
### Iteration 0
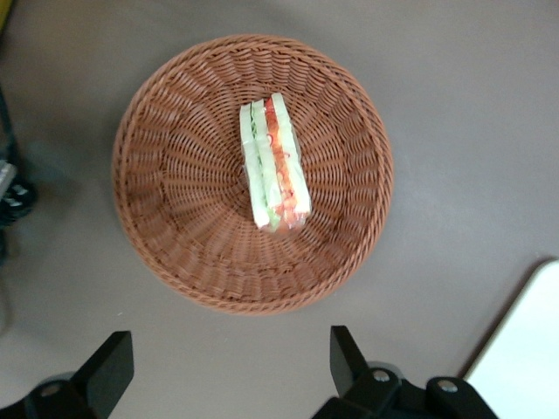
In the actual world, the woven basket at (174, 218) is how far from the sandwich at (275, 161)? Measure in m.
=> 0.164 m.

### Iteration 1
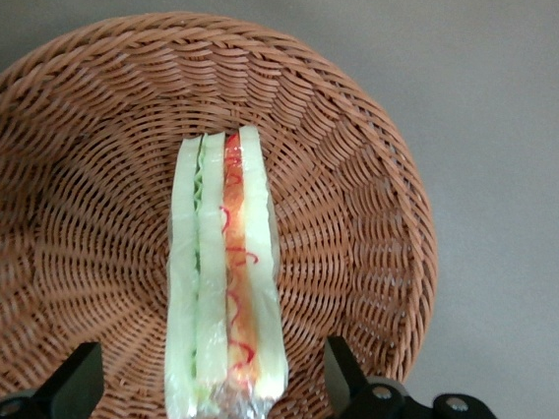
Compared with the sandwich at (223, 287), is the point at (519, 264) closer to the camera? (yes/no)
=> No.
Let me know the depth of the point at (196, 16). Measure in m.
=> 0.194 m.
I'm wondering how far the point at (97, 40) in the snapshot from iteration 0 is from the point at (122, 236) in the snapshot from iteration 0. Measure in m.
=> 0.223 m.
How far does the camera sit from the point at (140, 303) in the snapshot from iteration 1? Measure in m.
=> 0.254 m.
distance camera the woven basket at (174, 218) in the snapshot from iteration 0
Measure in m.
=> 0.400 m.
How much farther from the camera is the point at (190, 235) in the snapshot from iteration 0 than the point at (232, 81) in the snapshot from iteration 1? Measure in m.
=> 0.178 m.
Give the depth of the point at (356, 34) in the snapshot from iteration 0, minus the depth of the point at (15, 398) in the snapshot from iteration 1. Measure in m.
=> 0.272 m.
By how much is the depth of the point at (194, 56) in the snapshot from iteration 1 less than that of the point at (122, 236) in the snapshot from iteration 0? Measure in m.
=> 0.206 m.
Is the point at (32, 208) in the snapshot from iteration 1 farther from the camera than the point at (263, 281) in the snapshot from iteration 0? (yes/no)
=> No.
